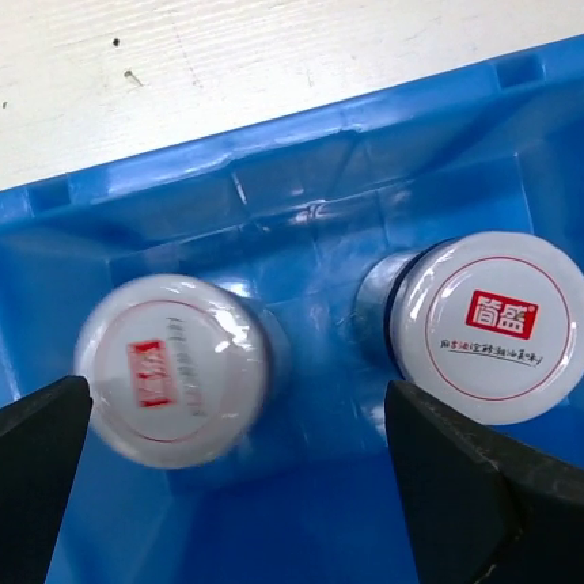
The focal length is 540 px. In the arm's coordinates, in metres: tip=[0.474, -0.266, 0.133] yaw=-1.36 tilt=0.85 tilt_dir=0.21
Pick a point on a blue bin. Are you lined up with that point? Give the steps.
Blue bin: at (270, 546)
Going straight down, the gripper lands at: (237, 381)
Offset right in the image ≈ 0.011 m
Offset up in the image ≈ -0.067 m
Image right, in the arm's axes = (cos(yaw), sin(yaw)) = (cos(-1.36), sin(-1.36)) = (0.209, -0.978)
Image up, in the arm's axes = (-sin(yaw), cos(yaw)) = (0.978, 0.209)
Move = offset right × image right + offset up × image up = 0.011 × (0.209, -0.978) + (-0.067) × (0.978, 0.209) = (-0.063, -0.025) m
Target = tip + move = (0.474, -0.266) + (-0.063, -0.025) = (0.411, -0.291) m
Length of the move = √((-0.063)² + (-0.025)²) = 0.068 m
Lined up (within 0.02 m)? 0.068 ≥ 0.02, so no
